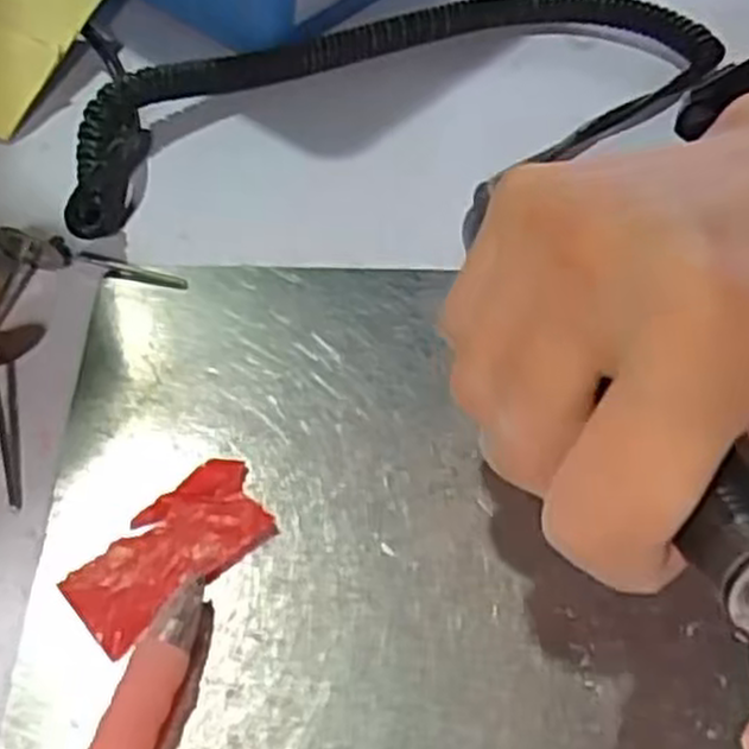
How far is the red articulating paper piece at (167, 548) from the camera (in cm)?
21.2
